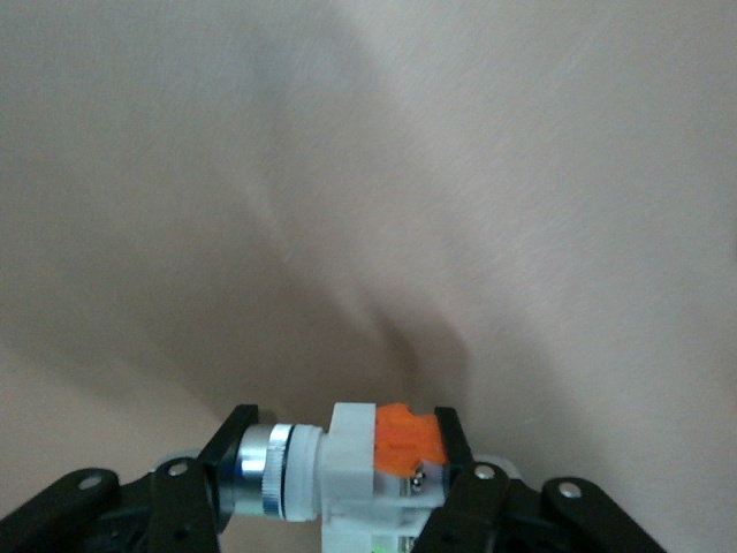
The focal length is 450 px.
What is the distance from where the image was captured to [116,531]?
0.337 feet

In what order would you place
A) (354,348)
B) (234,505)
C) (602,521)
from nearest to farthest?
(602,521) → (234,505) → (354,348)

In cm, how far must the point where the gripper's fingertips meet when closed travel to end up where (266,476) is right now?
4.5

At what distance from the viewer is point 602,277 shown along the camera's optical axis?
0.141m

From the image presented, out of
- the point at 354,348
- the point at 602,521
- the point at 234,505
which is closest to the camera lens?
the point at 602,521

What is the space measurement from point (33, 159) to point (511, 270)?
0.153 meters

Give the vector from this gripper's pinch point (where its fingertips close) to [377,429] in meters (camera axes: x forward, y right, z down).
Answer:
(-0.030, 0.012, -0.018)

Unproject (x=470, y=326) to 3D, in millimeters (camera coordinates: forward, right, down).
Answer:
(146, 32, 15)

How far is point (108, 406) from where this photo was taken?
154 millimetres

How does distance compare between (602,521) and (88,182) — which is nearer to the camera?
(602,521)

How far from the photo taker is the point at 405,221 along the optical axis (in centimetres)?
13.9

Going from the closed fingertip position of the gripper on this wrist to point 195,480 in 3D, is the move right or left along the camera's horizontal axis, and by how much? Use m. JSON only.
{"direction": "left", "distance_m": 0.033}

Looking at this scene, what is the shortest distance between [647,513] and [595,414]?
0.045 meters

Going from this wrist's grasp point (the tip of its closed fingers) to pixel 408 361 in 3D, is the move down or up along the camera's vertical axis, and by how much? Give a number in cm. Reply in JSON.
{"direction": "up", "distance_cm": 3.6}

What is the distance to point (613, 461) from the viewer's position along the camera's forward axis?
156 mm

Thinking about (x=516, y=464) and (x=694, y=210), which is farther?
(x=516, y=464)

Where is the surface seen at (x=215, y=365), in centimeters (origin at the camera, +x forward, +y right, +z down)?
(15.1, -5.3, 2.8)

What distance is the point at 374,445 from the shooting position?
0.423ft

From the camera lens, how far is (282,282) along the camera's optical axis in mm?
144

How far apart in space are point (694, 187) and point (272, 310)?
0.136 m

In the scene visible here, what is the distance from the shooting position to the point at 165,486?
106mm

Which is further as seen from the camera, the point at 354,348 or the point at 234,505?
the point at 354,348

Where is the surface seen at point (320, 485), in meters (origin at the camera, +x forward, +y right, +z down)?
(0.124, -0.014, 0.057)

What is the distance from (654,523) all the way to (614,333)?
0.250 feet

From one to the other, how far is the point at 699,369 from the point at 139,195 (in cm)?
19.1

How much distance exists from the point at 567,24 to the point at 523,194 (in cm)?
4.8

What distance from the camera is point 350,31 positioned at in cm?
12.8
